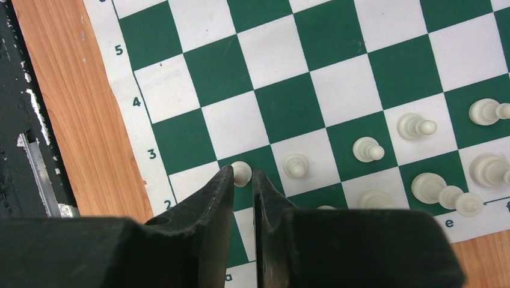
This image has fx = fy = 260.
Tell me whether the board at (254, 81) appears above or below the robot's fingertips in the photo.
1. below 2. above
2. above
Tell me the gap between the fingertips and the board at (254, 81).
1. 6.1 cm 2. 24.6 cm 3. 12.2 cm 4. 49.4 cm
1. 6.1 cm
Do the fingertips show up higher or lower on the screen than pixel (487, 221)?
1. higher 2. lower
1. higher
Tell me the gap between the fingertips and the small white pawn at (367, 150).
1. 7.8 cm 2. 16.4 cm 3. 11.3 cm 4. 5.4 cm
1. 7.8 cm
